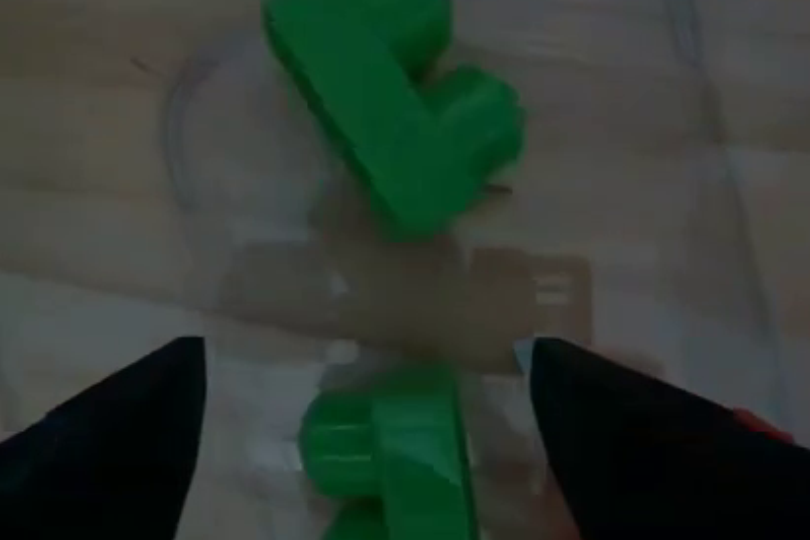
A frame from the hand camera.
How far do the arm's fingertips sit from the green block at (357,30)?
7.9 cm.
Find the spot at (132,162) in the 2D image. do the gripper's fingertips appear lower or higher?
Lower.
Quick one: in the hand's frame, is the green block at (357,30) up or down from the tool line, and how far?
Up by 5.2 cm.
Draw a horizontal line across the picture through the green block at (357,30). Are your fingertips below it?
Yes.
